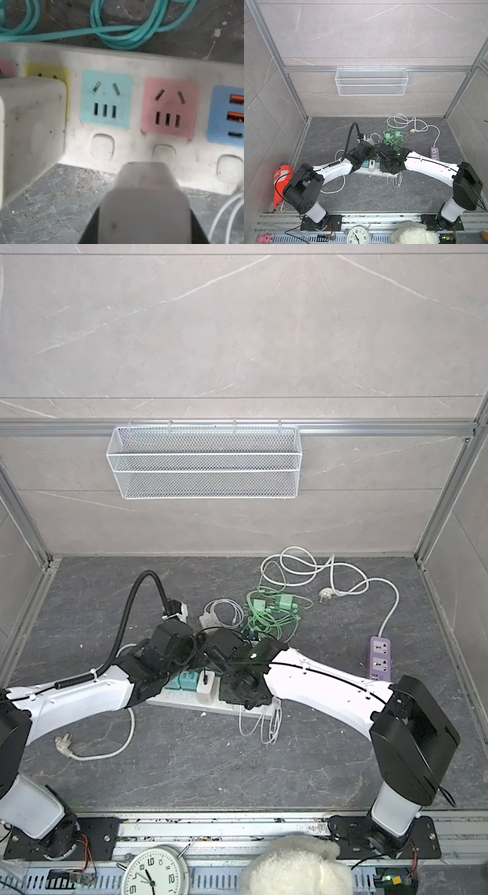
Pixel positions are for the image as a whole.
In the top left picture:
Question: How far does the white adapter seen at (5, 138) lie from the point of view of this shot?
1: 3.9 in
2: 2.5 in
3: 1.6 in
Answer: 1

Question: open gripper how much for the pink socket seen at (169, 107)?
1: 0.9 in
2: 1.4 in
Answer: 2

Question: Let's figure out how wide the open teal socket seen at (106, 98) is.
1: 2.4 in
2: 1.3 in
3: 8.3 in
4: 4.5 in
Answer: 2

Question: depth of the pink socket seen at (169, 107)
1: 5.6 in
2: 11.5 in
3: 23.5 in
Answer: 1

